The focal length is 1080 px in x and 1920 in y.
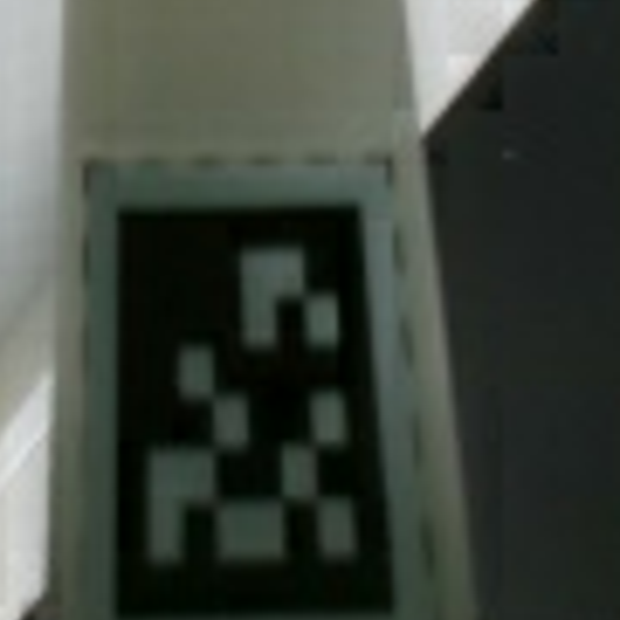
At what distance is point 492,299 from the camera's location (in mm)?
281

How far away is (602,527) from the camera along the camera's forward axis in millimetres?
314

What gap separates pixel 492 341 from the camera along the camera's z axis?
0.29 meters

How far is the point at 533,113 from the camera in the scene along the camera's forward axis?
0.26 metres

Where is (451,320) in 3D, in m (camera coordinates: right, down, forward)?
(0.036, 0.001, 0.284)

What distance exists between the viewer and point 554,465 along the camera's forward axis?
0.30 meters

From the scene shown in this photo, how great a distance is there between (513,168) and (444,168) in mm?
16

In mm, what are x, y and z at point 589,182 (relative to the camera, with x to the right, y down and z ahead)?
(65, -17, 265)

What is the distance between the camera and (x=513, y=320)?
0.930ft

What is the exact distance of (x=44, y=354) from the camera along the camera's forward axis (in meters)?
0.26

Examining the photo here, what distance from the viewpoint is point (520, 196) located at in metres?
0.27

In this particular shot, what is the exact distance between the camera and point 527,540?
1.042 ft

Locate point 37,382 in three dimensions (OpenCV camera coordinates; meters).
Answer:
(-0.065, 0.010, 0.258)
